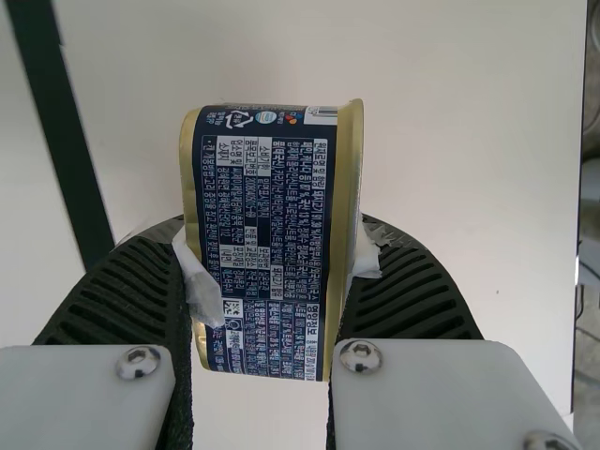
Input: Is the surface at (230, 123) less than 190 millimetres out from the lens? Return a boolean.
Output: True
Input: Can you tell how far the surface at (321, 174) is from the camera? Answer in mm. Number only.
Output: 95
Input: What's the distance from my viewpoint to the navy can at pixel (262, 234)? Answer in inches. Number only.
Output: 3.9
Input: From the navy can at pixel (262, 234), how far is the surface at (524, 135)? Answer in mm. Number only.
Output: 211
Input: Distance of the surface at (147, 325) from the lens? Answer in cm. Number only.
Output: 7.6
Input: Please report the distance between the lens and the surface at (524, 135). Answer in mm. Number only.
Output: 232
